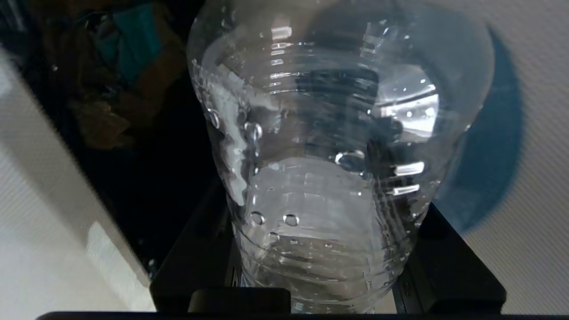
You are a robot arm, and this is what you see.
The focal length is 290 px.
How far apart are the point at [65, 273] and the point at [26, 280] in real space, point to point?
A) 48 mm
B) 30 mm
B
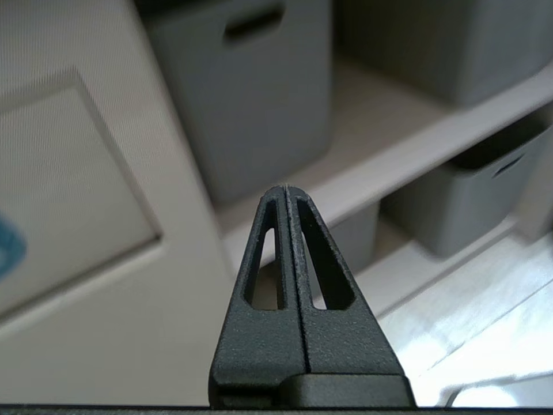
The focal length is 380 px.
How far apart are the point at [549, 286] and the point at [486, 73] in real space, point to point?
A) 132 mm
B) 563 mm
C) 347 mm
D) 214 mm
B
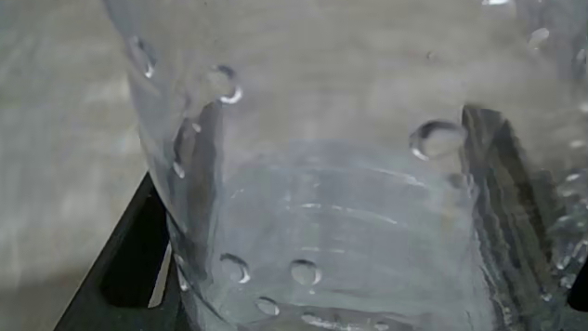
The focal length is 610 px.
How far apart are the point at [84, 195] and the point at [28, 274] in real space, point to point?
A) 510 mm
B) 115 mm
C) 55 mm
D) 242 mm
C
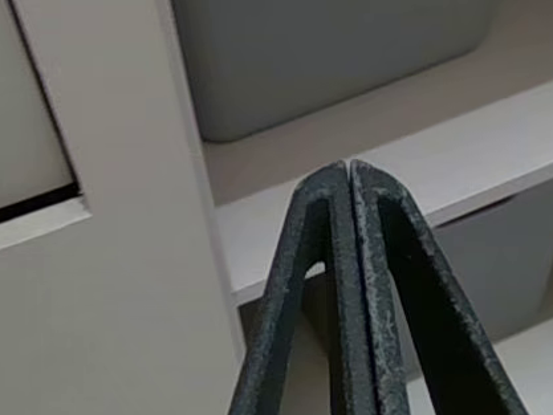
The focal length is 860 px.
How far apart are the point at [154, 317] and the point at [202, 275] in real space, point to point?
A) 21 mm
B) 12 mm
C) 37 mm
C
